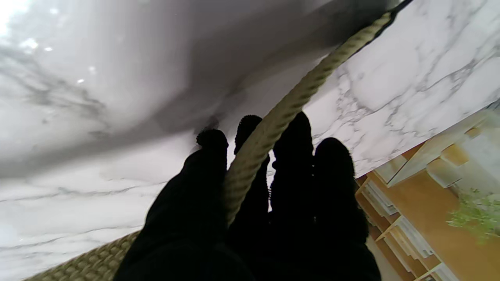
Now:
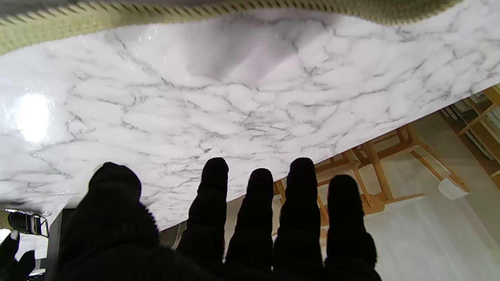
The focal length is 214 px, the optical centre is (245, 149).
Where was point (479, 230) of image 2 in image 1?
out of view
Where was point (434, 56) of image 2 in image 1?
hidden
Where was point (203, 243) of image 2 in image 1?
on the gripper
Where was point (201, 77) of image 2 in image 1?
[44, 235]
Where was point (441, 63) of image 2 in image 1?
hidden
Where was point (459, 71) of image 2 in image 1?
hidden
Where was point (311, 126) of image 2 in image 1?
hidden
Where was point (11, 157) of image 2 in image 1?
out of view
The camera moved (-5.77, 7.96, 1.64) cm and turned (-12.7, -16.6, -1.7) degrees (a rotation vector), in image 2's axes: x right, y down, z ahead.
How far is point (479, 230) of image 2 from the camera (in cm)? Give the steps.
Match in image 1: out of view, so can't triangulate
Estimated depth ≈ 44.2 cm
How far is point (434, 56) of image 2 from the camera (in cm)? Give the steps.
Match in image 1: hidden, so can't triangulate
Estimated depth ≈ 22.3 cm
